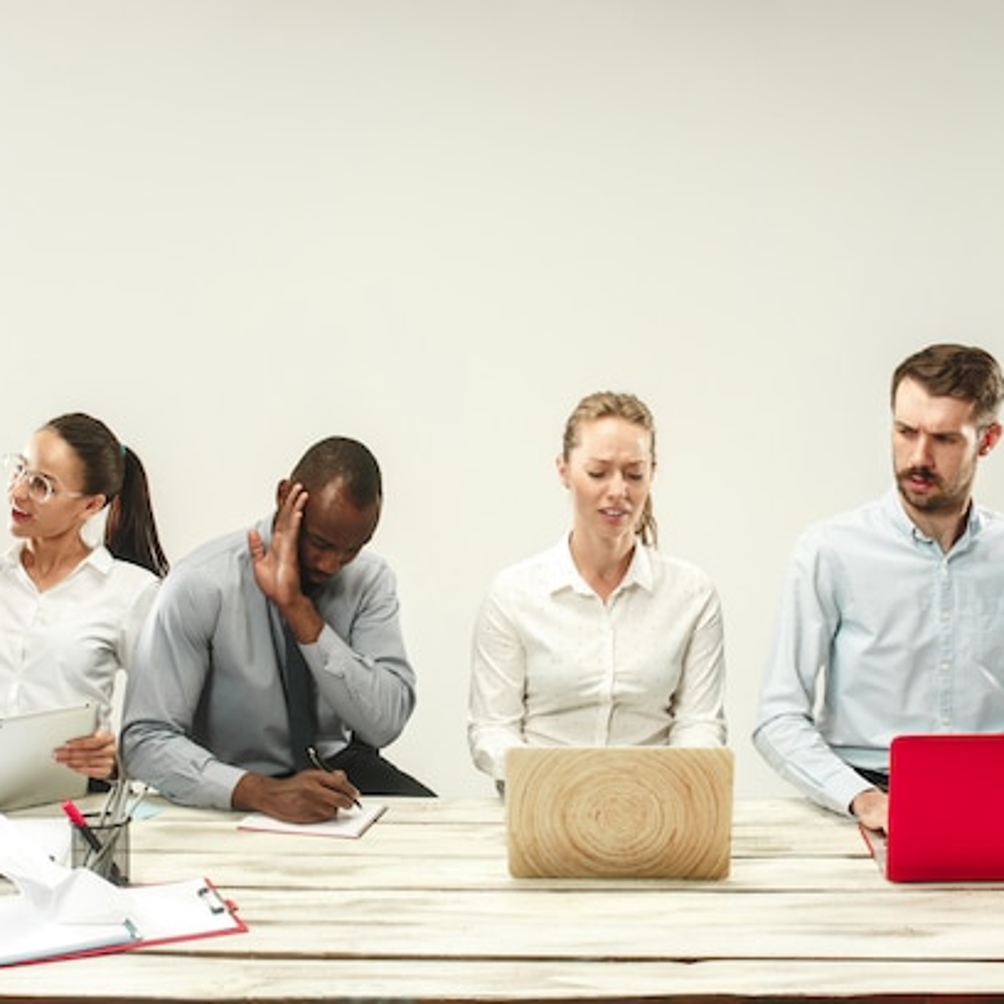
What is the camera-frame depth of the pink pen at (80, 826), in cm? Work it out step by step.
Edge pixels: (72, 801), (86, 860)
Actual span across the view ≈ 8.7 cm
Span in pixels = √((86 − 72)² + (860 − 801)²) = 61 px
Focal length ≈ 1260 px
Depth = focal length × actual span ÷ span in pixels = 1260 × 8.7 ÷ 61 = 179.7 cm
